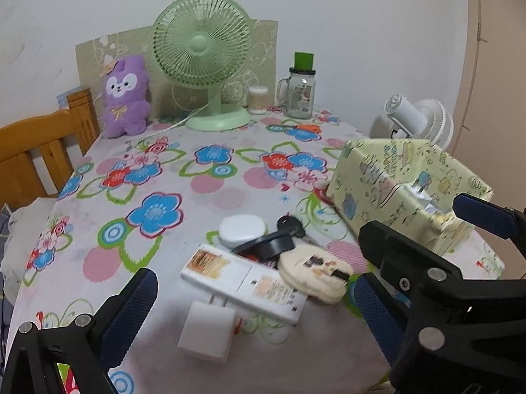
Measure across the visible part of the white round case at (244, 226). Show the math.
Actual size: about 5.6 cm
Edges: (218, 237), (262, 219)
Size in the image = sqrt((262 - 218)^2 + (237 - 219)^2) = 48 px
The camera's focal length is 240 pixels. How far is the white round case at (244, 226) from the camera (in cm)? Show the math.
Distance = focal length * actual size / size in the image = 240 * 5.6 / 48 = 28.0 cm
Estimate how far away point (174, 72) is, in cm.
42.3
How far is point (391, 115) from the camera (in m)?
0.695
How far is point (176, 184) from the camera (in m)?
0.365
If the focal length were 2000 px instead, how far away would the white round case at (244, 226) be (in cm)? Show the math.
Distance = focal length * actual size / size in the image = 2000 * 5.6 / 48 = 233.3 cm
